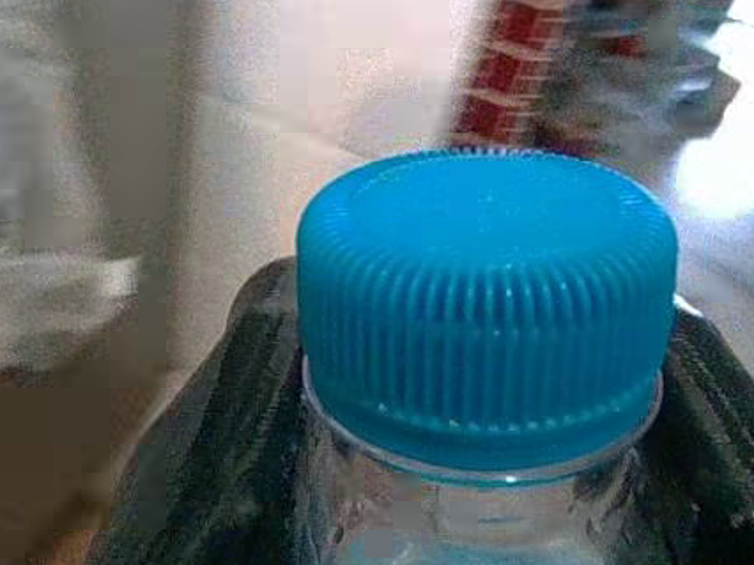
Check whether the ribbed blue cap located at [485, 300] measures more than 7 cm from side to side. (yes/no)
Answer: no
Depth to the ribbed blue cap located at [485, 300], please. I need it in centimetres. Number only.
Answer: 6
